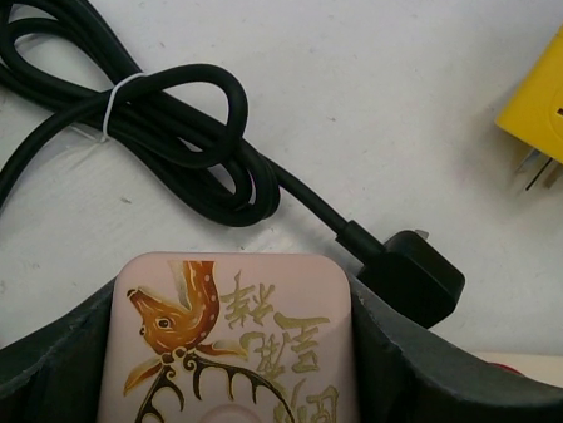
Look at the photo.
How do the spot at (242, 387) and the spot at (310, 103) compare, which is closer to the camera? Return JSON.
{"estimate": "spot at (242, 387)"}
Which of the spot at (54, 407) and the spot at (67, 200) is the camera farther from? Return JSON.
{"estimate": "spot at (67, 200)"}
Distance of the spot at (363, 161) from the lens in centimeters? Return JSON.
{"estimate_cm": 24.0}
